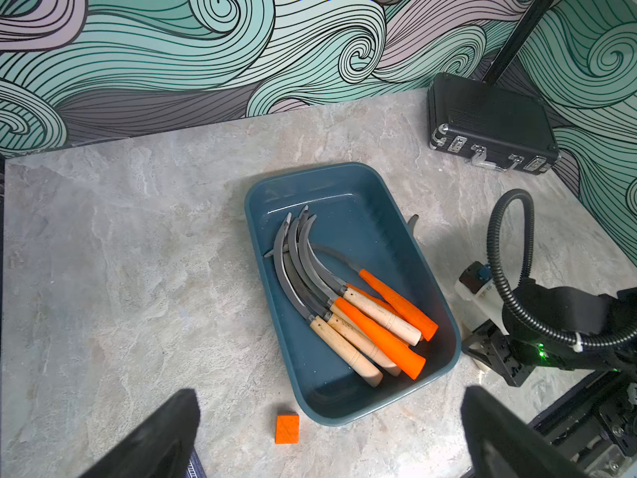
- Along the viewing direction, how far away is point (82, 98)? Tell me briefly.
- Estimated at 47.4 cm.
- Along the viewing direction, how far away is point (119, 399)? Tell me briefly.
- Estimated at 35.7 cm.
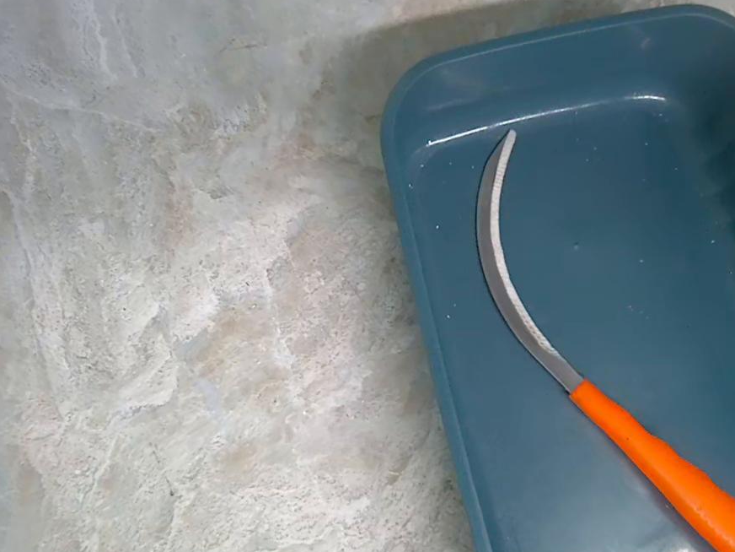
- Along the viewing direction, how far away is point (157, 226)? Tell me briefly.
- Estimated at 36.8 cm.
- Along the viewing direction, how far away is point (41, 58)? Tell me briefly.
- Estimated at 38.7 cm.
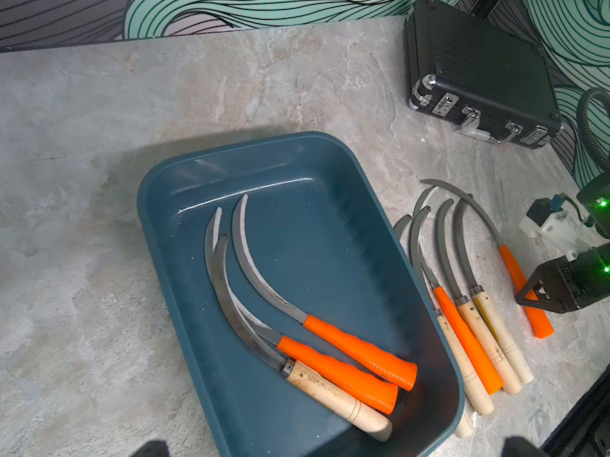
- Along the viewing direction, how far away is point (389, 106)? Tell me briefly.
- Estimated at 55.4 cm.
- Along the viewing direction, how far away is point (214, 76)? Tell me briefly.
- Estimated at 48.3 cm.
